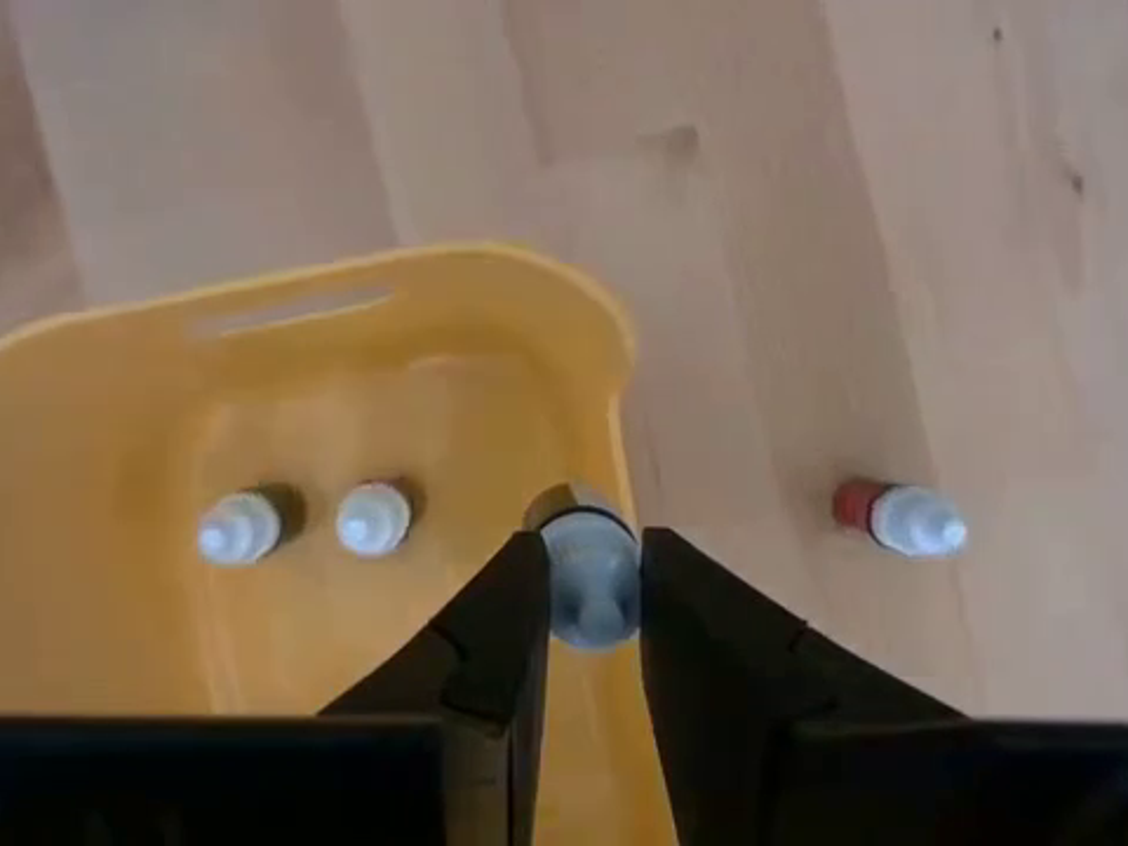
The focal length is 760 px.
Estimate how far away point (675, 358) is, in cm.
23.0
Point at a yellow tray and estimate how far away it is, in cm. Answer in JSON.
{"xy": [424, 365], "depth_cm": 22.5}
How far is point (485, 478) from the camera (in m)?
0.226
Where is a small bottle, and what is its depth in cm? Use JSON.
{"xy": [905, 515], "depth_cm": 20.0}
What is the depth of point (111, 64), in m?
0.223
